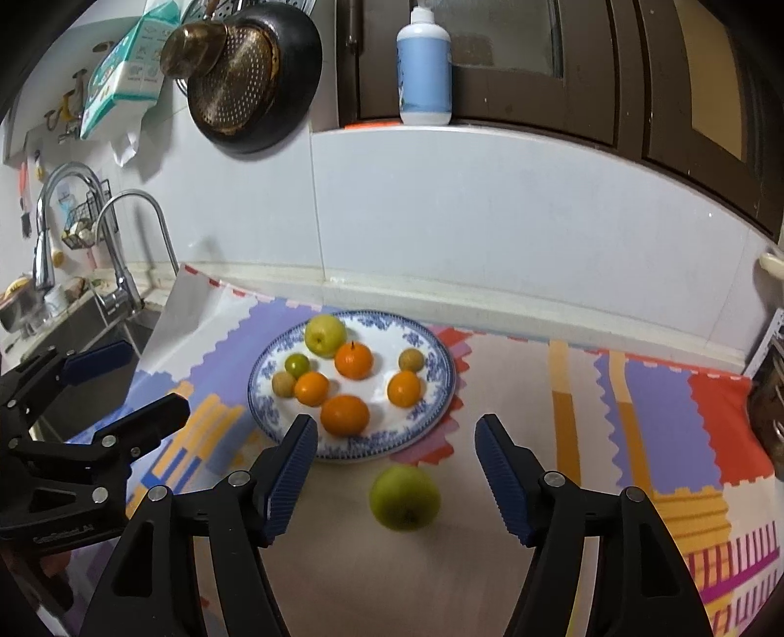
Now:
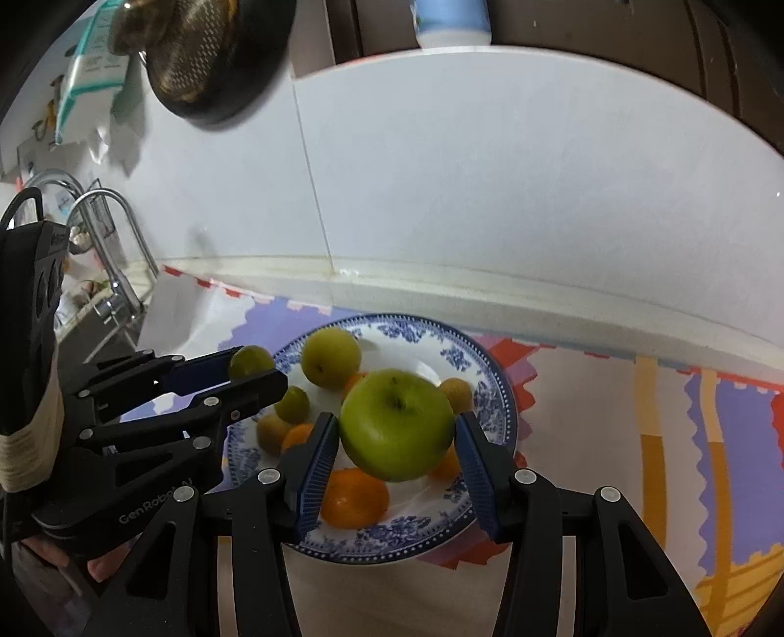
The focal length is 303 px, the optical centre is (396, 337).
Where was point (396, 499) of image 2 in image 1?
[374, 423]
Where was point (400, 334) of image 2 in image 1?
[373, 324]
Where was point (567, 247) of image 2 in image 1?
[492, 262]
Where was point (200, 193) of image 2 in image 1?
[218, 208]
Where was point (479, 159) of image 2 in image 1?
[433, 204]
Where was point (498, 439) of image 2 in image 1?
[441, 385]
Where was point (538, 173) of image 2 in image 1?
[471, 213]
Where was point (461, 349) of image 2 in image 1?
[417, 334]
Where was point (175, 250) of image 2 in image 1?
[184, 254]
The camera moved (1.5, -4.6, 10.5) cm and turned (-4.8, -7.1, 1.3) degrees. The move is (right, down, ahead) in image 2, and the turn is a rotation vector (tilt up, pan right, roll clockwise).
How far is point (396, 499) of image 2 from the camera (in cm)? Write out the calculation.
Match in image 1: (374, 423)
Lens distortion: too large to triangulate
Depth by eye ≈ 17.0 cm
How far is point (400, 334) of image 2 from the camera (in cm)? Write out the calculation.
Match in image 1: (373, 324)
Lens distortion: small
Corrected for the turn = (373, 324) rotated by (4.8, 7.1, -1.3) degrees = (410, 299)
Disparity in y = 299 - 334 = -35 px
Pixels from centre = 299 - 337 = -38 px
Depth = (focal length * move down - pixels from centre * move ahead) / disparity = (303 * (-4.6) - (-38) * 10.5) / (-35) = (-1393.8 - (-399)) / (-35) = -994.8 / (-35) = 28.4 cm
